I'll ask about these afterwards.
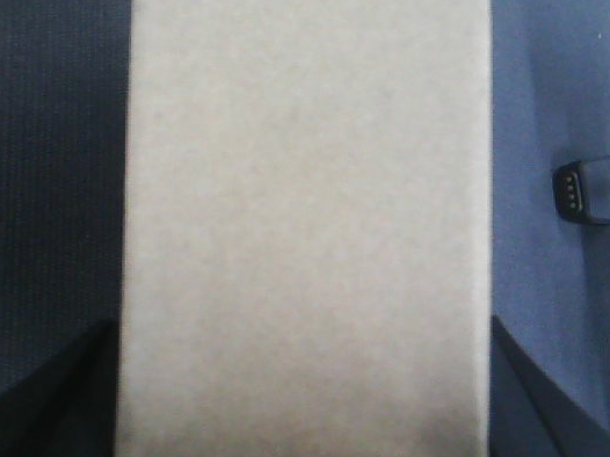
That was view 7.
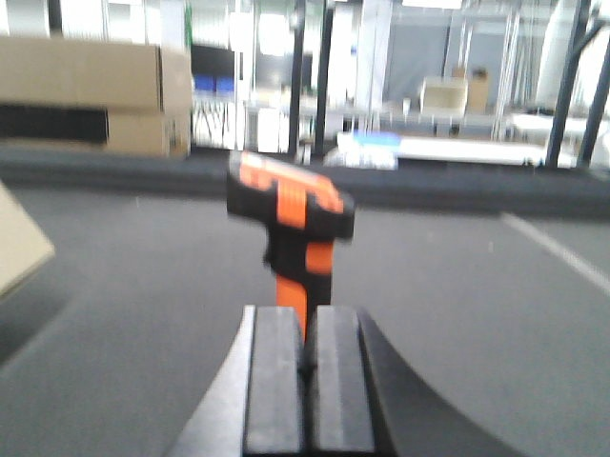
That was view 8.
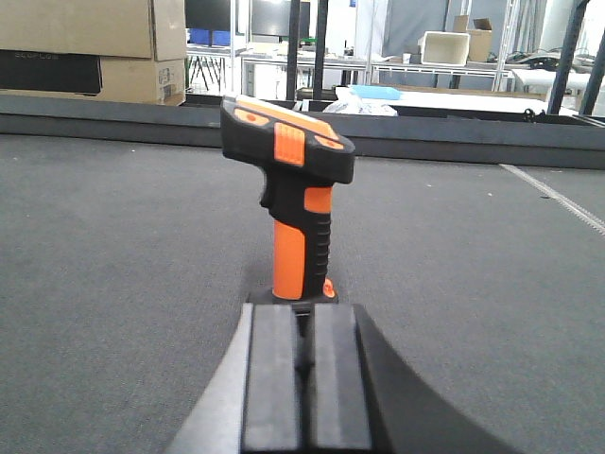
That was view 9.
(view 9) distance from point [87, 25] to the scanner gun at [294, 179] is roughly 785 mm
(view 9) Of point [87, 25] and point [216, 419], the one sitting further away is point [87, 25].
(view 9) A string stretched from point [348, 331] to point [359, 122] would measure 871 mm.
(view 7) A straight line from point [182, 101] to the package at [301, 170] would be 19 mm long.
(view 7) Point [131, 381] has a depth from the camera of 75 mm.
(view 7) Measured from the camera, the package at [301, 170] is 76 mm away.
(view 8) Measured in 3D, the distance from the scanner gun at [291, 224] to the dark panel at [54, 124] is 842 mm.
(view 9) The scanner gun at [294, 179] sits 347 mm from the camera.
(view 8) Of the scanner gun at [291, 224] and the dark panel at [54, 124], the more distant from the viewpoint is the dark panel.
